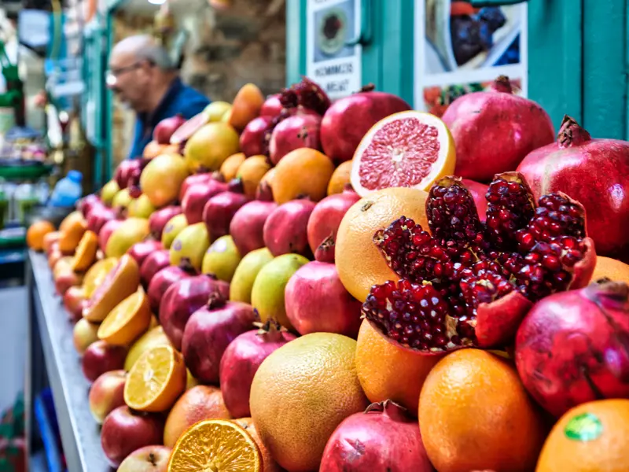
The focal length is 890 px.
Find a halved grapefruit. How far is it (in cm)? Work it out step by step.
Position in the image: (403, 153)
Edges: (351, 171), (451, 136)
Apparent size = sqrt((451 - 351)^2 + (171 - 136)^2) = 106 px
Real size ≈ 10.1 cm
Distance from the camera = focal length * real size / apparent size = 890 * 10.1 / 106 = 84.8 cm
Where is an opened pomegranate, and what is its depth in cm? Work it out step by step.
Position in the image: (477, 265)
Edges: (365, 315), (584, 216)
Apparent size = sqrt((584 - 365)^2 + (315 - 216)^2) = 240 px
Real size ≈ 17.4 cm
Distance from the camera = focal length * real size / apparent size = 890 * 17.4 / 240 = 64.5 cm
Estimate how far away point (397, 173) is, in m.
0.84
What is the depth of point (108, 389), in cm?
98.9
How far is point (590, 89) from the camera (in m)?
1.16
